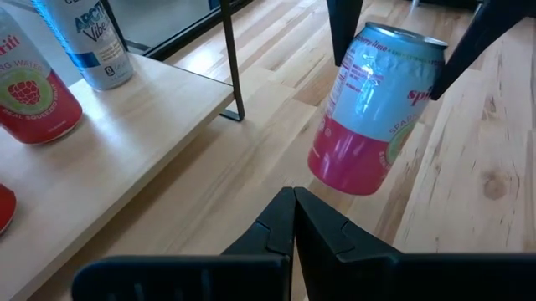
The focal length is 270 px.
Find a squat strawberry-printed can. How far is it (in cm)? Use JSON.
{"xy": [394, 62], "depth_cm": 15.9}
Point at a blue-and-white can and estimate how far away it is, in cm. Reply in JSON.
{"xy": [77, 19], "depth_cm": 26.4}
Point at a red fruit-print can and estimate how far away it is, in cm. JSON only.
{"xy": [39, 105], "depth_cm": 24.2}
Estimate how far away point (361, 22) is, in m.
0.490
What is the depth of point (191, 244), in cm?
24.0
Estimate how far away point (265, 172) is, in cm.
28.6
